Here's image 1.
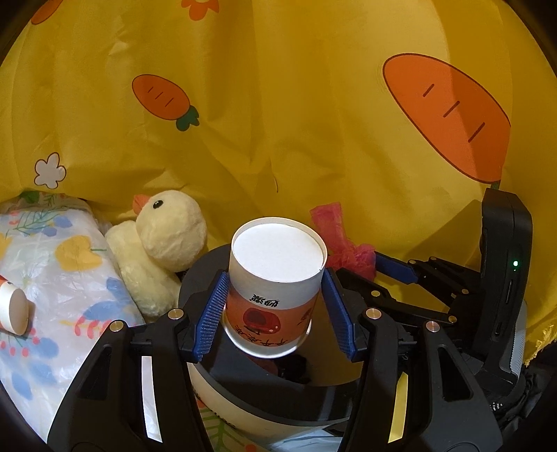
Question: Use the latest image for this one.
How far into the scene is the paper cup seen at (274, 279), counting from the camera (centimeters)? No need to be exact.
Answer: About 9 centimetres

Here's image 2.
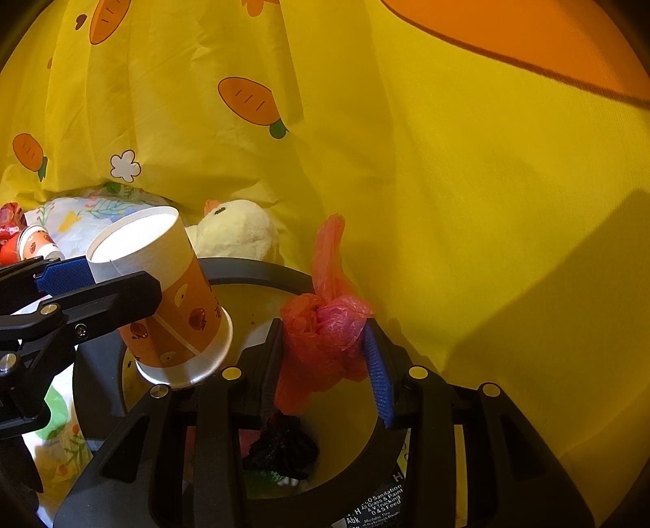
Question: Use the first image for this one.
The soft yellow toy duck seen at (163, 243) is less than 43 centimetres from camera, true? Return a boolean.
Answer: True

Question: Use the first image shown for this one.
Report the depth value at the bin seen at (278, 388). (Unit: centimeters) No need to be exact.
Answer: About 10 centimetres

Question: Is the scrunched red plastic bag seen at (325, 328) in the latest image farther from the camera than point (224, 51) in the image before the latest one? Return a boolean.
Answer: False

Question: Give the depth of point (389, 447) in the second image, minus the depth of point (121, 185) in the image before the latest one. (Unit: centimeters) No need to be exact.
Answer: -23 centimetres

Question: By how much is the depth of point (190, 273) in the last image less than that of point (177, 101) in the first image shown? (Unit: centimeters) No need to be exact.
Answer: 24 centimetres

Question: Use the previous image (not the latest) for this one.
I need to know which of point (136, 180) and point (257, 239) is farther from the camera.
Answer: Point (136, 180)

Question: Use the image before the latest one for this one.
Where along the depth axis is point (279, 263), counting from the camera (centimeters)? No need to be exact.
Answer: About 10 centimetres

